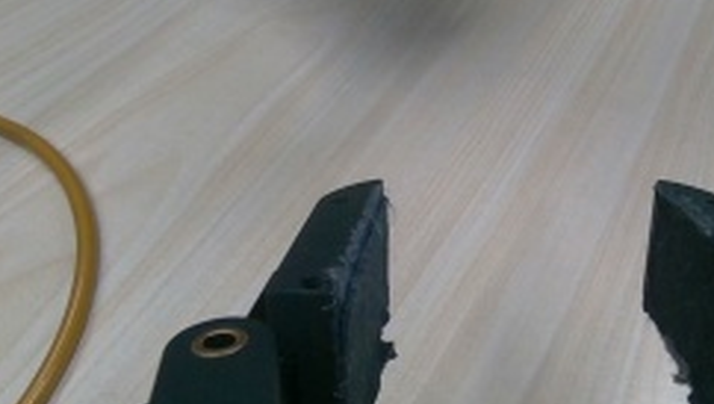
In this image, the depth of the surface at (175, 287) is roughly 18.9 cm.
The surface at (225, 19) is at a depth of 26.2 cm.
Between the surface at (25, 219) and the surface at (19, 89), the nearer to the camera turns out to be the surface at (25, 219).
